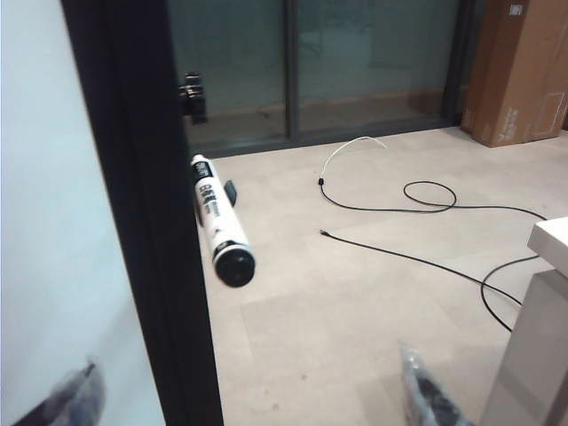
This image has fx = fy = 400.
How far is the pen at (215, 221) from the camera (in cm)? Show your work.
Real size ~ 1.6 cm
Edges: (201, 225), (236, 216)
Size in pixels = sqrt((236 - 201)**2 + (225 - 216)**2) = 36 px
Distance = focal length * real size / size in pixels = 400 * 1.6 / 36 = 17.8 cm
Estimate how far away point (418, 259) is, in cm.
148.6
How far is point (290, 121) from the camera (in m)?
2.281
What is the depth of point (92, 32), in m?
0.144
